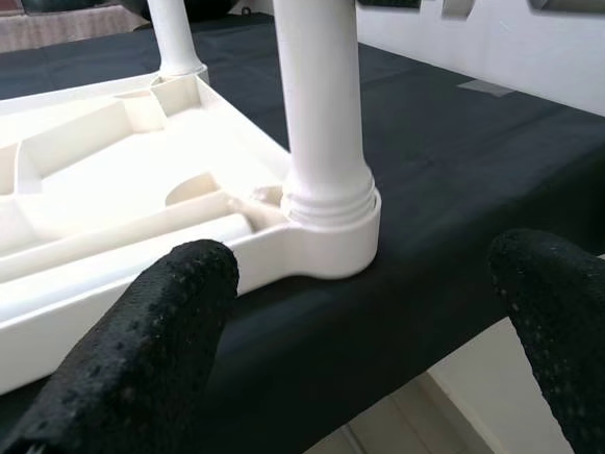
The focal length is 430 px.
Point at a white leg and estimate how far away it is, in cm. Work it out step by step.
Pixel: (329, 193)
Edge pixels: (284, 98), (360, 93)
Size in pixels = sqrt((360 - 284)^2 + (98 - 93)^2) = 76 px
True size: about 3.6 cm
Depth = focal length * true size / size in pixels = 430 * 3.6 / 76 = 20.4 cm
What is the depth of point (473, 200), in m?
0.283
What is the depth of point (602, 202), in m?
0.345
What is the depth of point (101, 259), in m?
0.215
